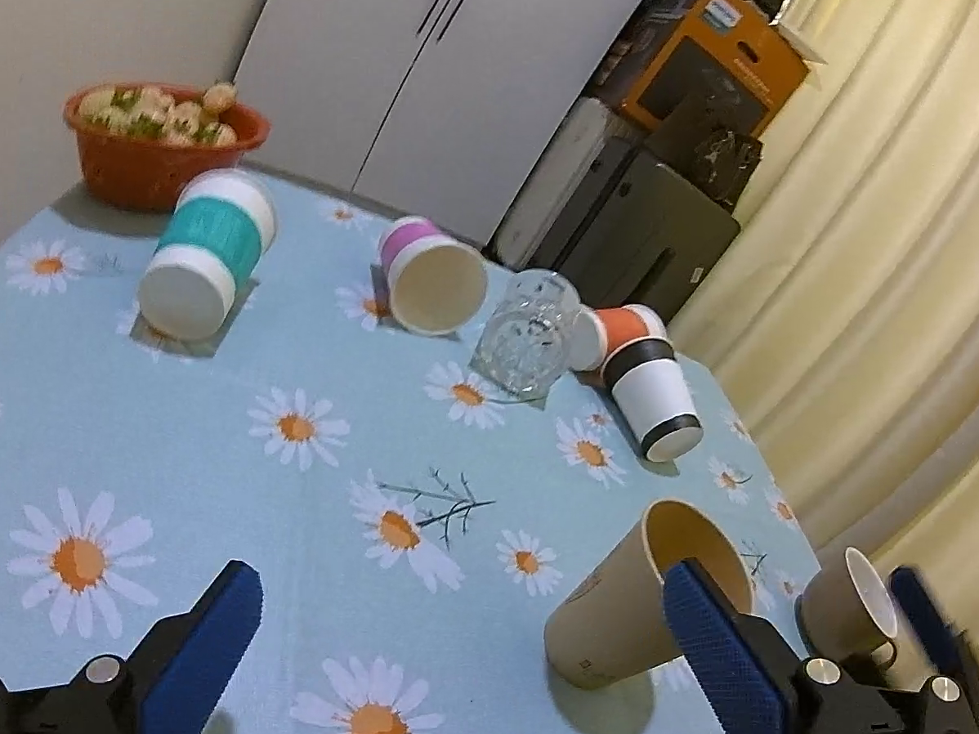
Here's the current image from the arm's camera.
<question>Moving the pink-banded paper cup seen at [431, 275] and the teal-banded white cup seen at [208, 255] only sideways so that one eclipses the other as seen from the camera, which gets eclipsed, the teal-banded white cup seen at [208, 255] or the pink-banded paper cup seen at [431, 275]?</question>
<answer>The pink-banded paper cup</answer>
<question>Sweeping a ruler's edge top-to-bottom across the picture, which object does it meet first, the black-banded white cup seen at [652, 398] or the pink-banded paper cup seen at [431, 275]?</question>
<answer>The pink-banded paper cup</answer>
<question>Of the teal-banded white cup seen at [208, 255] and the pink-banded paper cup seen at [431, 275], how many sit further left in the photo than the pink-banded paper cup seen at [431, 275]: none or one?</question>
<answer>One</answer>
<question>Which side of the black-banded white cup seen at [652, 398] do I nudge, left or right, so it ends up closer to the middle of the image?</question>
<answer>Right</answer>
<question>To push the black-banded white cup seen at [652, 398] aside, should the gripper travel along the left or right part of the frame?</question>
<answer>Right</answer>
